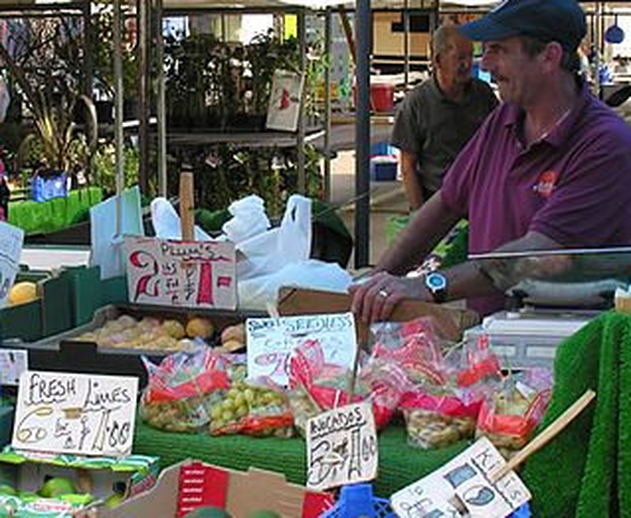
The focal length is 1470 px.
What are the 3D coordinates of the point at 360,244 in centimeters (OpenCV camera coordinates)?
(17, -6, 559)

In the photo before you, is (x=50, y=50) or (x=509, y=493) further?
(x=50, y=50)

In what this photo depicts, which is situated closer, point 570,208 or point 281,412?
point 281,412

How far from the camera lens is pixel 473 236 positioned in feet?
13.2

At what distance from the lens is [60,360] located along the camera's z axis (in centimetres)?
306

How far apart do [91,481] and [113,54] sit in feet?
31.2

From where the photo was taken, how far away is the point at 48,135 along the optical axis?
39.0 feet

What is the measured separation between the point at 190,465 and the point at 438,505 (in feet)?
1.70

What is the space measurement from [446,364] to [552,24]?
3.70ft

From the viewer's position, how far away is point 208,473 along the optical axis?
2730mm

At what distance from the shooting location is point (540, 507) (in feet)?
8.45

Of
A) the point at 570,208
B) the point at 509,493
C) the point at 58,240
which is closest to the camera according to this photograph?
the point at 509,493

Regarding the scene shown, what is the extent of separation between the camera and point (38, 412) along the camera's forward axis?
9.30 ft

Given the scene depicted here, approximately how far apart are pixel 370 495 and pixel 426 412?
23 centimetres

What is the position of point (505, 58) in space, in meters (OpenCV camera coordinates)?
(0.48, -0.50, 3.73)

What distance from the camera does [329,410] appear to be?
109 inches

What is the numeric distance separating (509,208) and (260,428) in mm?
1259

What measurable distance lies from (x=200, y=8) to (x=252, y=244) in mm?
10048

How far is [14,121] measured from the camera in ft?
41.6

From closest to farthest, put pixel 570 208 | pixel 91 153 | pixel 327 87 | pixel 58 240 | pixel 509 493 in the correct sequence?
1. pixel 509 493
2. pixel 570 208
3. pixel 58 240
4. pixel 91 153
5. pixel 327 87

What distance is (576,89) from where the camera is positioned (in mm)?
3812

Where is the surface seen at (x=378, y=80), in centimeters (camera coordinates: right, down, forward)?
(109, -310, 2556)

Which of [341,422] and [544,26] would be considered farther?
[544,26]
